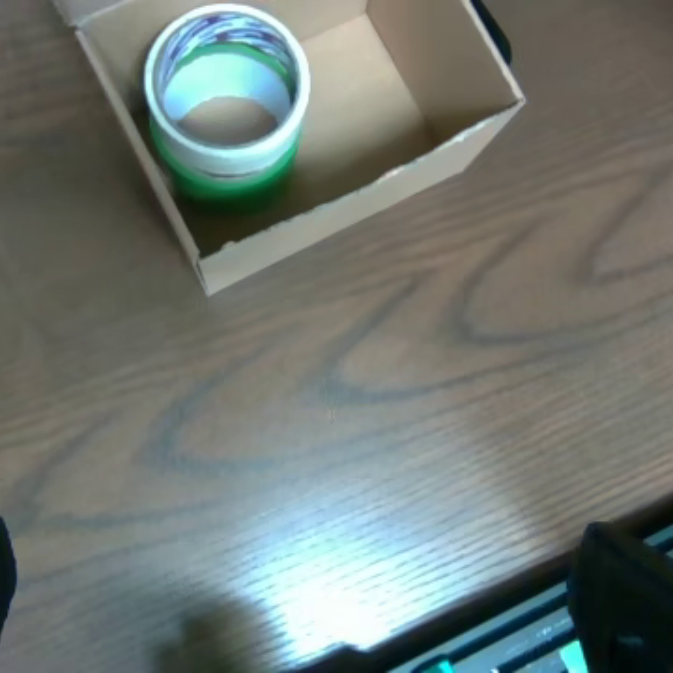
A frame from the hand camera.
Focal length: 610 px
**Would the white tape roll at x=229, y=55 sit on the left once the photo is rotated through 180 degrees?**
no

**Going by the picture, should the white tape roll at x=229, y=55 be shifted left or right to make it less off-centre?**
right

